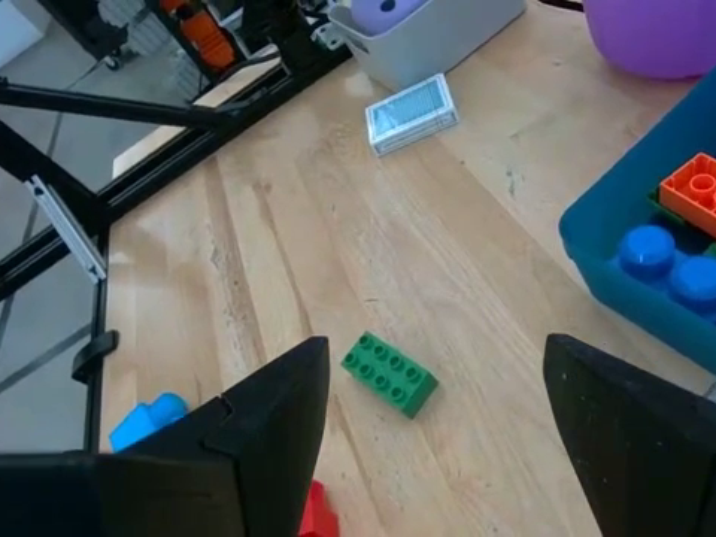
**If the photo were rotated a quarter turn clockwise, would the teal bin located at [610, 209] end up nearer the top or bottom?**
bottom

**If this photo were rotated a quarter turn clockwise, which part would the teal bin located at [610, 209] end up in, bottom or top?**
bottom

